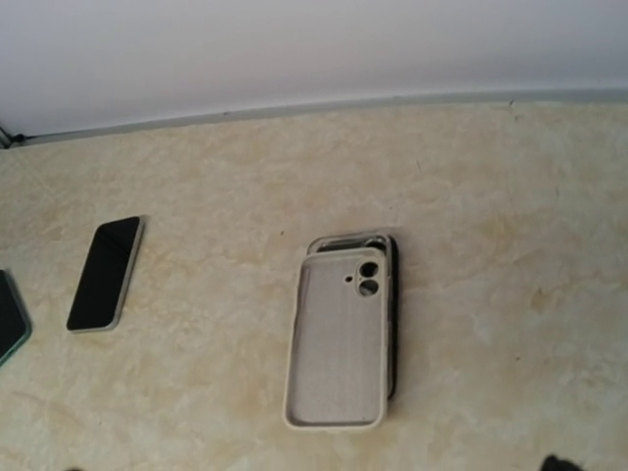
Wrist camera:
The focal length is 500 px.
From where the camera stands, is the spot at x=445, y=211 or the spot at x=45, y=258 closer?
spot at x=445, y=211

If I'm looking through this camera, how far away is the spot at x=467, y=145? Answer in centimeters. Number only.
49.2

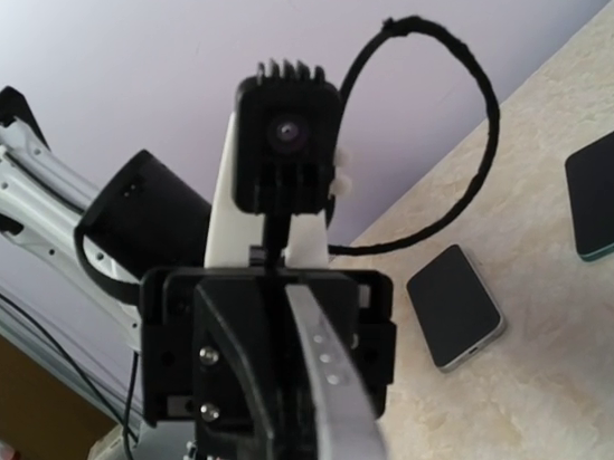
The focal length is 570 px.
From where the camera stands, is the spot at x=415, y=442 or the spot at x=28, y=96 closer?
spot at x=415, y=442

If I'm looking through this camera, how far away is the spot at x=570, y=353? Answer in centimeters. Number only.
37.5

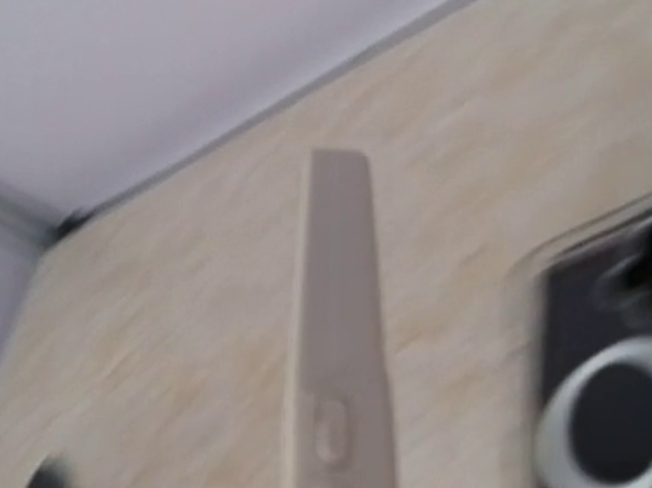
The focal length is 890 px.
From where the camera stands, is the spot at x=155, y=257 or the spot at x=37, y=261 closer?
spot at x=155, y=257

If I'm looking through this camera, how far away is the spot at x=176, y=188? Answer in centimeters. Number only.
74.0

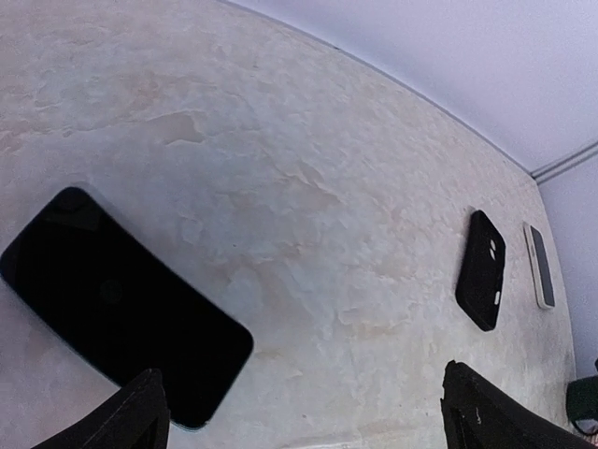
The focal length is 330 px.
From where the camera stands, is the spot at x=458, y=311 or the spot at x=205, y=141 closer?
spot at x=205, y=141

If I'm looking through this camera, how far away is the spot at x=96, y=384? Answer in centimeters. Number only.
13.8

